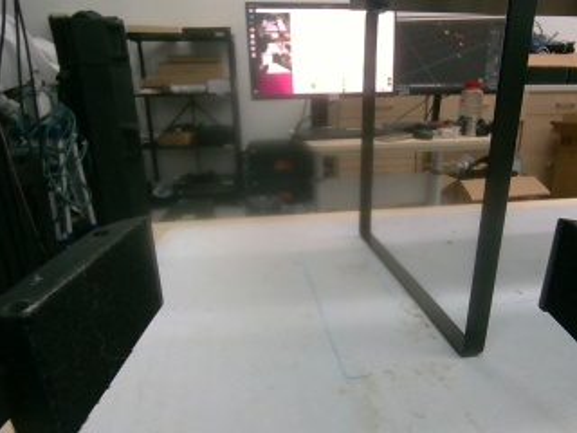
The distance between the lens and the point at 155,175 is 127.0 in.
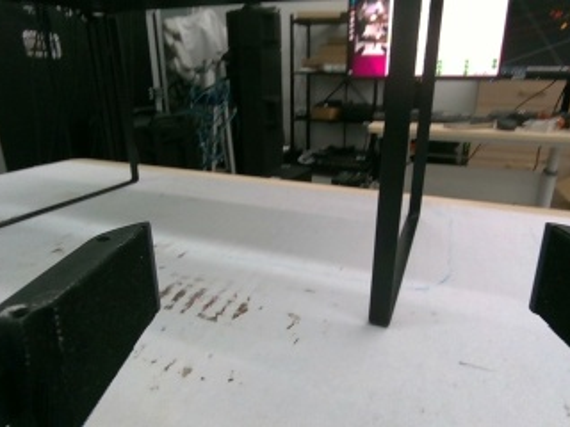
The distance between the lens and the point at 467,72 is 57.1 in.
